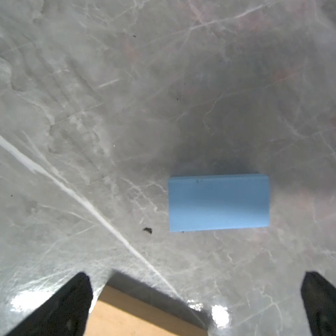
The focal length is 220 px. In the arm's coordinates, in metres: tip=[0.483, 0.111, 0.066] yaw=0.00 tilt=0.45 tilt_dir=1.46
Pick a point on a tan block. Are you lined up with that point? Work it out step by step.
Tan block: at (147, 328)
Going straight down, the gripper lands at: (187, 243)
Error right in the image ≈ -0.025 m
Error up in the image ≈ -0.044 m
Image right, in the arm's axes = (cos(yaw), sin(yaw)) = (cos(0.00), sin(0.00)) = (1.000, 0.000)
Image up, in the arm's axes = (-sin(yaw), cos(yaw)) = (0.000, 1.000)
Move = error right × image right + error up × image up = -0.025 × (1.000, 0.000) + (-0.044) × (0.000, 1.000) = (-0.025, -0.044) m
Goal = tip + move = (0.483, 0.111) + (-0.025, -0.044) = (0.458, 0.067) m
Length of the move = √((-0.025)² + (-0.044)²) = 0.051 m
Lined up (within 0.02 m)? 0.051 ≥ 0.02, so no
